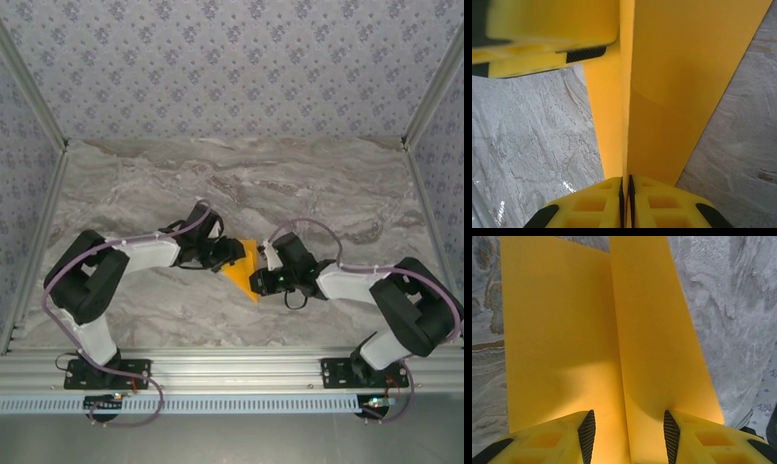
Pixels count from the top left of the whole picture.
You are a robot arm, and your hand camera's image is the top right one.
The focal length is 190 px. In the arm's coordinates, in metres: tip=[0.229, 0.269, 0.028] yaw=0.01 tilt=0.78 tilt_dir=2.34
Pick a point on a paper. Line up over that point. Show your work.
Paper: pixel (682, 80)
Going straight down, the gripper lands at: (627, 184)
Error right in the image ≈ 0.028 m
Error up in the image ≈ 0.051 m
Image right, in the arm's axes = (cos(yaw), sin(yaw)) = (cos(0.01), sin(0.01)) = (1.000, 0.010)
Image up, in the arm's axes = (-sin(yaw), cos(yaw)) = (-0.010, 1.000)
Move = error right * image right + error up * image up = 0.028 * (1.000, 0.010) + 0.051 * (-0.010, 1.000) = (0.027, 0.051) m
Target = tip + move = (0.229, 0.269) + (0.027, 0.051) = (0.256, 0.320) m
Length of the move = sqrt(0.027^2 + 0.051^2) = 0.058 m
Lined up before the move (within 0.02 m)? 0.058 >= 0.02, so no
